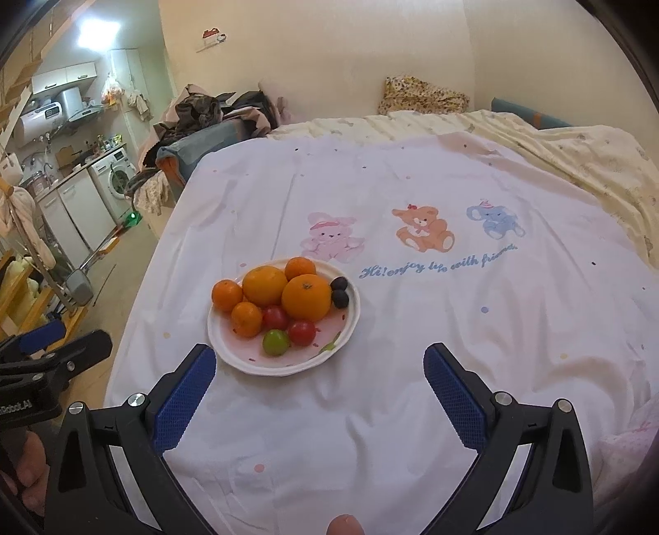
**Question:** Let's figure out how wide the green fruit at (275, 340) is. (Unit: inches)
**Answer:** 1.3 inches, roughly.

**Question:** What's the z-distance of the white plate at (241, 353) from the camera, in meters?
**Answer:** 0.285 meters or so.

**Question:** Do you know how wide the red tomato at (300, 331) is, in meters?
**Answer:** Probably around 0.032 meters.

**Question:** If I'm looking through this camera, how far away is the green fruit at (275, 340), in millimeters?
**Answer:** Maybe 280 millimeters.

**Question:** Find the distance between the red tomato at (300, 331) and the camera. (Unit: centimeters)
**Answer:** 28.7 centimeters or so.

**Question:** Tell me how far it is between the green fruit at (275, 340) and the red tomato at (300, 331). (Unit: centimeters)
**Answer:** Somewhere around 3.1 centimeters.

